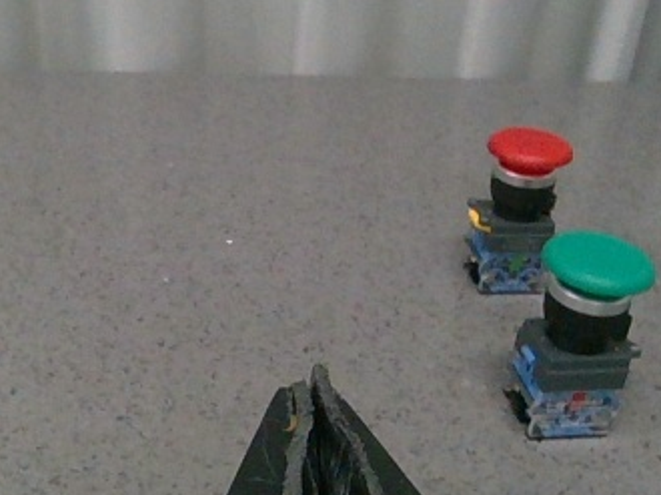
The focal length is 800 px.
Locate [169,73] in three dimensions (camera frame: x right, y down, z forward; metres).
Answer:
(-0.141, -0.152, 0.683)

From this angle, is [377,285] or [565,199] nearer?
[377,285]

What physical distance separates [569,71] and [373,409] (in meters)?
0.50

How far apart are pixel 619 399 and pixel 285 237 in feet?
0.64

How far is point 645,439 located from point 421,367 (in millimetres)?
89

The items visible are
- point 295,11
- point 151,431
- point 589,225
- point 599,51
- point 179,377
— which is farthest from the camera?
point 599,51

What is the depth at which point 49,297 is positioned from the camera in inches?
14.64

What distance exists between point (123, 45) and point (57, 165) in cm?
19.4

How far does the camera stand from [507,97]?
2.268 feet

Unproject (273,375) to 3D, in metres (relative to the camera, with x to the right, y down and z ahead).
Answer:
(-0.025, 0.054, 0.338)

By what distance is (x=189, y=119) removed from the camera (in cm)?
59.4

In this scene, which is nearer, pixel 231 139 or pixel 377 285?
pixel 377 285

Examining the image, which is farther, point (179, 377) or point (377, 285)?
point (377, 285)

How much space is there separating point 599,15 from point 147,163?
1.395 ft

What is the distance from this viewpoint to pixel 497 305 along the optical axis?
0.40m

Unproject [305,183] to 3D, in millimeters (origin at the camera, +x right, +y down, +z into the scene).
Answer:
(-17, -40, 505)

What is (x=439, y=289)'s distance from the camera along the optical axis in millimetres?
411

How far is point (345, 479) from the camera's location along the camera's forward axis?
3.17 inches

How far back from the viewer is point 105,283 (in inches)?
15.23

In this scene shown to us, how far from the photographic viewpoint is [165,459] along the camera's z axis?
11.40 inches

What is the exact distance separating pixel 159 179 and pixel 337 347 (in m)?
0.20

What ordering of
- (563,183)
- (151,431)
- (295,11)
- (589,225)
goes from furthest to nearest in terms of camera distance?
(295,11) → (563,183) → (589,225) → (151,431)

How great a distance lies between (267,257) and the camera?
424 millimetres
